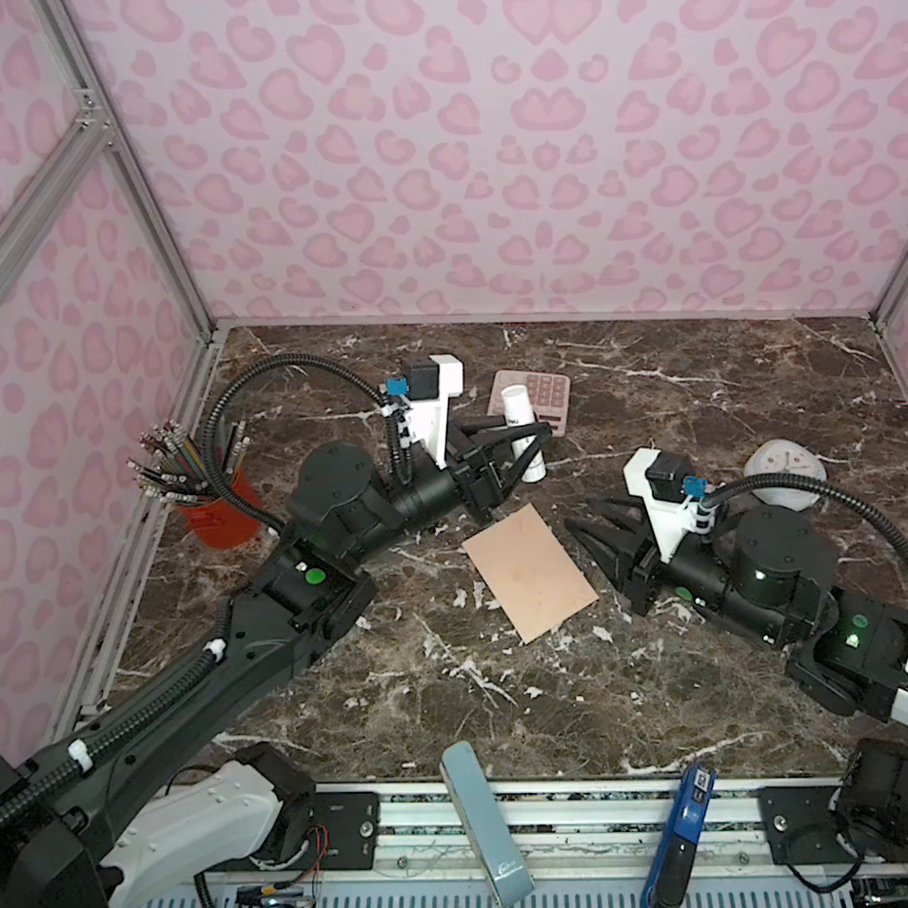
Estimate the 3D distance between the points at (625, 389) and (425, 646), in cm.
49.9
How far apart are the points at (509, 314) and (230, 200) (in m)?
0.488
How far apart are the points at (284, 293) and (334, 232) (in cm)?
17.0
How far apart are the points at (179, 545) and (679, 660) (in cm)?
67.4
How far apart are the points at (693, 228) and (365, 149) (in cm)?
52.2
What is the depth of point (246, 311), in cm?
126.5
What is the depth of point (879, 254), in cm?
117.8
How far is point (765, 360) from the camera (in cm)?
117.4
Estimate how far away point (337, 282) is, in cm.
121.3
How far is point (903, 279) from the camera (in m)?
1.178
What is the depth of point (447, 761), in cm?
74.0
